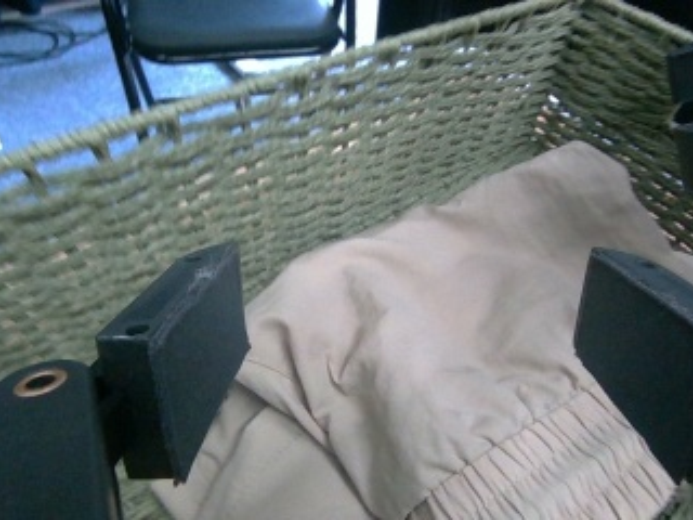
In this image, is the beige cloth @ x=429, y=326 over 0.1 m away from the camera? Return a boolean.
true
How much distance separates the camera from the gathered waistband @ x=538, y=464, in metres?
about 0.170 m
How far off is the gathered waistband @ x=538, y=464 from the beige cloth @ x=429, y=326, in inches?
about 3.1 in
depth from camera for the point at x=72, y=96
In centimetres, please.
about 140.3 cm
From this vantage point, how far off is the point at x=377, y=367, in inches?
about 7.5 in
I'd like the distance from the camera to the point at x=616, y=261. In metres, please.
about 0.088 m
